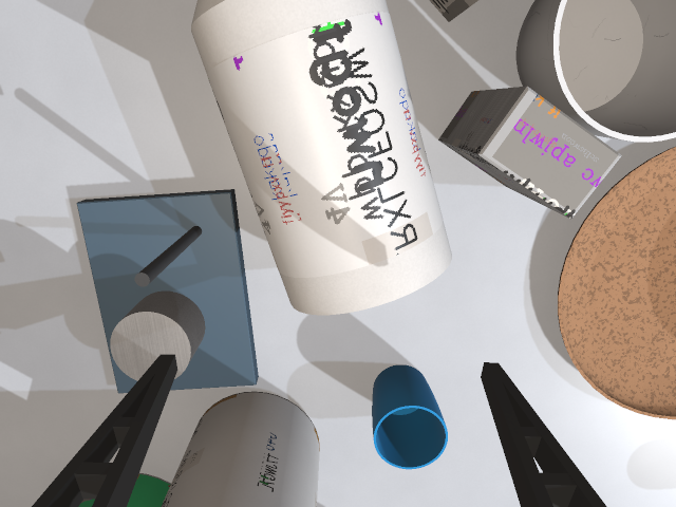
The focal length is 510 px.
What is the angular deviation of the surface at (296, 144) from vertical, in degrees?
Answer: 77
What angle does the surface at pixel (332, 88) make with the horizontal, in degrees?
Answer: 14
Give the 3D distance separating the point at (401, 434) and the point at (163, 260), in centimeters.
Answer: 14.4
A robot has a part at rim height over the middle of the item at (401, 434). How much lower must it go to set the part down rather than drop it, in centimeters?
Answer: 3.7
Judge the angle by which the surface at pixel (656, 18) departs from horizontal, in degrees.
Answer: 74
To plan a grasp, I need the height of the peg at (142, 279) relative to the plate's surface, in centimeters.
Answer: 6.6
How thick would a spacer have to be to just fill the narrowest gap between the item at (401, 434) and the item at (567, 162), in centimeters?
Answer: 9.7
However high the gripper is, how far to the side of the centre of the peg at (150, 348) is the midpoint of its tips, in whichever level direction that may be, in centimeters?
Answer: 8.3
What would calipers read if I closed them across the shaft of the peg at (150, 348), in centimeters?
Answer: 3.5
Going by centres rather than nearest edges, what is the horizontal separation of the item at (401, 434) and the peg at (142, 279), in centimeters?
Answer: 12.8
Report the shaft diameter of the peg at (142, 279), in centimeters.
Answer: 0.5
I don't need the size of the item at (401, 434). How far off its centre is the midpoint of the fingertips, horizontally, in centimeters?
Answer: 7.6
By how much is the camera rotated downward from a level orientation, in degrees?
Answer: 74
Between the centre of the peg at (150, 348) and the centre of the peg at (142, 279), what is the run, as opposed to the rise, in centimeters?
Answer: 4.9
